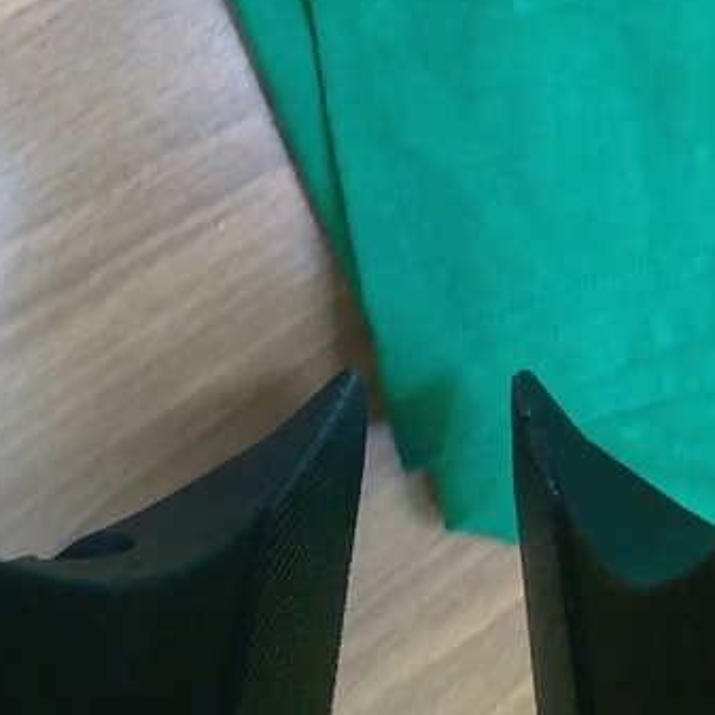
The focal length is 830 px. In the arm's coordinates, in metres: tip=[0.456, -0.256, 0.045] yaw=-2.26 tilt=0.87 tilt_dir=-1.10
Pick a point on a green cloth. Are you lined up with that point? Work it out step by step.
Green cloth: pixel (629, 147)
Spot straight below the gripper: (396, 369)
Gap right in the image ~ 0.053 m
Gap up in the image ~ 0.045 m
Image right, in the arm's axes = (cos(yaw), sin(yaw)) = (cos(-2.26), sin(-2.26)) = (-0.636, -0.772)
Image up, in the arm's axes = (-sin(yaw), cos(yaw)) = (0.772, -0.636)
Move = gap right * image right + gap up * image up = 0.053 * (-0.636, -0.772) + 0.045 * (0.772, -0.636) = (0.001, -0.070) m
Target = tip + move = (0.456, -0.256) + (0.001, -0.070) = (0.457, -0.326) m
Distance to move = sqrt(0.001**2 + (-0.070)**2) = 0.070 m
Lined up (within 0.02 m)? 0.070 >= 0.02, so no
